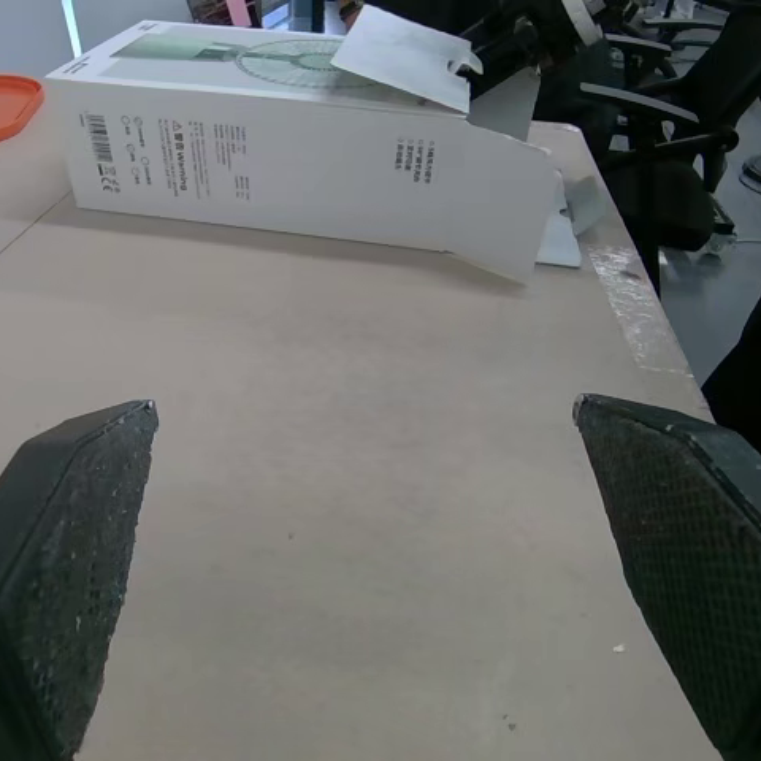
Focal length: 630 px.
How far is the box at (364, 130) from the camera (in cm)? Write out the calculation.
Real span ≈ 28.0 cm
Edges: (48, 77), (548, 161)
Span in the image = √((548 - 48)² + (161 - 77)²) = 507 px
Distance from the camera = focal length × real span / span in the image = 630 × 28.0 / 507 = 34.8 cm
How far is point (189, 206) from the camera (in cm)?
37.7
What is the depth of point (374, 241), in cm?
37.5
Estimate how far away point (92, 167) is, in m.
0.37
